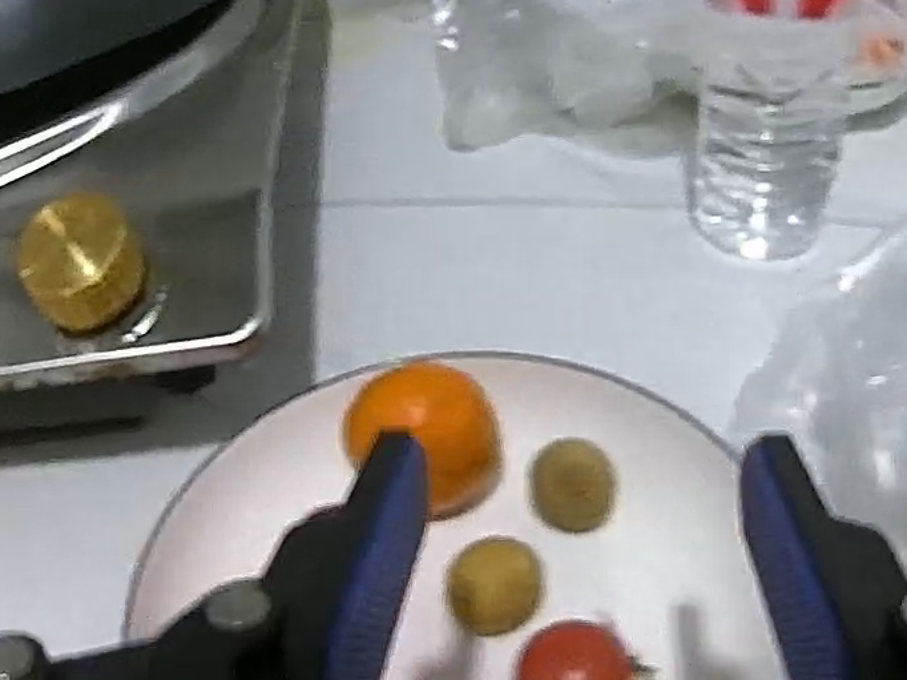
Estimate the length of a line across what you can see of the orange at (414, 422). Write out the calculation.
Physical size ≈ 4.6 cm
Edges: (362, 389), (497, 476)
Size in pixels = √((497 - 362)² + (476 - 389)²) = 161 px
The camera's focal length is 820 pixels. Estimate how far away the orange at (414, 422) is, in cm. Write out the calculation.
Distance from the camera = focal length · physical size / size in pixels = 820 · 4.6 / 161 = 23.4 cm
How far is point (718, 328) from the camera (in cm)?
31.5
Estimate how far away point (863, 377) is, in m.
0.270
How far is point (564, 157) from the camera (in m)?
0.418
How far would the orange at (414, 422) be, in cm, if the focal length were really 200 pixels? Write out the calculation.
Distance from the camera = focal length · physical size / size in pixels = 200 · 4.6 / 161 = 5.7 cm
